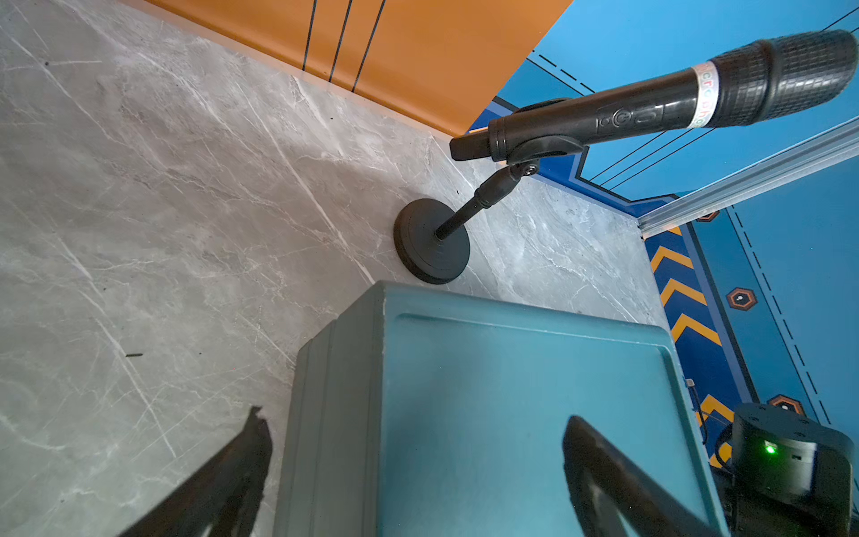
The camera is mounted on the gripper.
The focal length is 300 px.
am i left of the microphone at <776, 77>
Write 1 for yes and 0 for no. 1
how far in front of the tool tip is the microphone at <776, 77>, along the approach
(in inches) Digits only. 5.3
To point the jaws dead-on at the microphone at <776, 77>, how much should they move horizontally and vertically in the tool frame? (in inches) 8.0 right, 3.9 up
